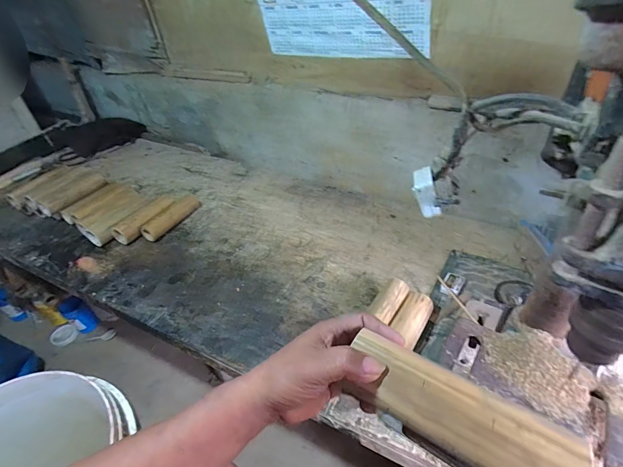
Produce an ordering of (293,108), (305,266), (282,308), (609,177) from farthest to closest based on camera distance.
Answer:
(293,108), (305,266), (282,308), (609,177)

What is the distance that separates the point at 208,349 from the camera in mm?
646

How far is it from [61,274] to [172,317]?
33.7 cm

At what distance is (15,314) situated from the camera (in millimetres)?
1403

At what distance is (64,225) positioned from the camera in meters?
0.98

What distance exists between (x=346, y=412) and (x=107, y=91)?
5.381 feet

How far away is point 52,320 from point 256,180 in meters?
1.01

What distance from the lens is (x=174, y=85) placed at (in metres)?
1.22

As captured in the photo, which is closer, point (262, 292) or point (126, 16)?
point (262, 292)

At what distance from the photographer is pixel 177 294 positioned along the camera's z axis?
765mm

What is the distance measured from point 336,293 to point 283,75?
2.401 ft

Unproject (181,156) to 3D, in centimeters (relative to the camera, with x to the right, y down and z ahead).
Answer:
(-50.2, -29.8, 130.3)

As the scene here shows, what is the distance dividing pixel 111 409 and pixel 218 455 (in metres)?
0.44

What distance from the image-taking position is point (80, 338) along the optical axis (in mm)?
1344

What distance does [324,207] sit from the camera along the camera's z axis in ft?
3.34

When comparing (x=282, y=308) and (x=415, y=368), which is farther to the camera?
(x=282, y=308)

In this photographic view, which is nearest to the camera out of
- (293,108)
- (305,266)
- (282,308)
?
(282,308)

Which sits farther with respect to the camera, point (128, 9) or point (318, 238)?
point (128, 9)

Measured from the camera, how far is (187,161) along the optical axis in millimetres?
1266

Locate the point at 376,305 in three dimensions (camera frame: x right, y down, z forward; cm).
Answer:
(12.6, 14.0, 65.8)

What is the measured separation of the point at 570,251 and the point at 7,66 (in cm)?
254.5

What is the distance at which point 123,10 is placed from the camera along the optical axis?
1.11 m

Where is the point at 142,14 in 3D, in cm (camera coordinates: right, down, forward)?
(-55.4, -71.8, 110.7)
